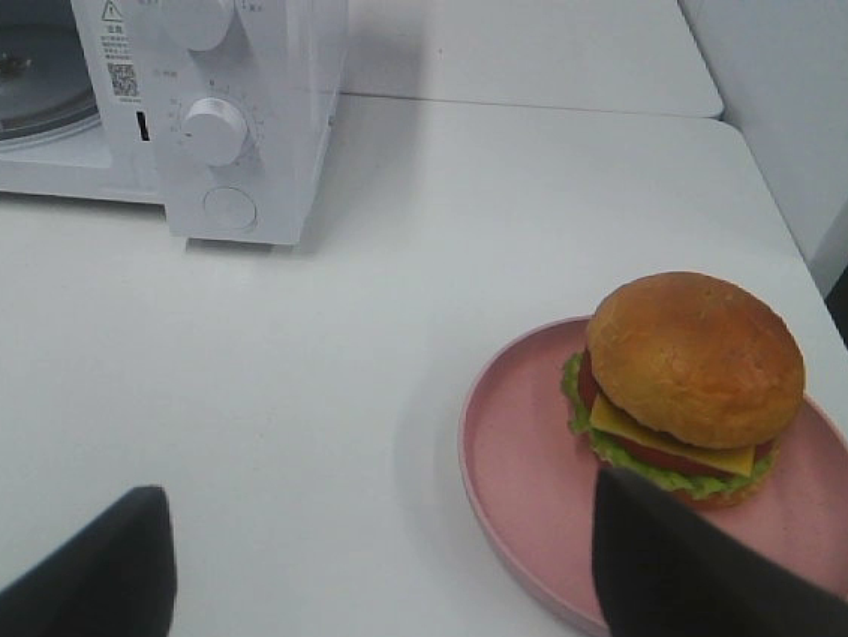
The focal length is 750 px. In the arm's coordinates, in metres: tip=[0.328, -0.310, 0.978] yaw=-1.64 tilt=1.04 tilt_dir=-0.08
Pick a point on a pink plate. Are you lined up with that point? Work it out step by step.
Pink plate: at (523, 480)
Going straight down, the gripper lands: below the picture
Offset right in the picture ≈ 0.090 m
Offset up in the picture ≈ 0.152 m
Picture right, in the arm's axes = (cos(yaw), sin(yaw)) = (cos(-1.64), sin(-1.64)) = (-0.069, -0.998)
Picture up, in the arm's axes = (-sin(yaw), cos(yaw)) = (0.998, -0.069)
Move = offset right × picture right + offset up × picture up = 0.090 × (-0.069, -0.998) + 0.152 × (0.998, -0.069) = (0.145, -0.100) m
Goal = tip + move = (0.328, -0.310) + (0.145, -0.100) = (0.473, -0.410) m
Length of the move = √(0.145² + (-0.100)²) = 0.176 m
Lined up (within 0.02 m)? 0.176 ≥ 0.02, so no
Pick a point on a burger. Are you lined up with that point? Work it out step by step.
Burger: at (691, 382)
Going straight down, the gripper lands: below the picture
Offset right in the picture ≈ 0.154 m
Offset up in the picture ≈ 0.160 m
Picture right, in the arm's axes = (cos(yaw), sin(yaw)) = (cos(-1.64), sin(-1.64)) = (-0.069, -0.998)
Picture up, in the arm's axes = (-sin(yaw), cos(yaw)) = (0.998, -0.069)
Move = offset right × picture right + offset up × picture up = 0.154 × (-0.069, -0.998) + 0.160 × (0.998, -0.069) = (0.149, -0.165) m
Goal = tip + move = (0.328, -0.310) + (0.149, -0.165) = (0.477, -0.475) m
Length of the move = √(0.149² + (-0.165)²) = 0.222 m
Lined up (within 0.02 m)? 0.222 ≥ 0.02, so no
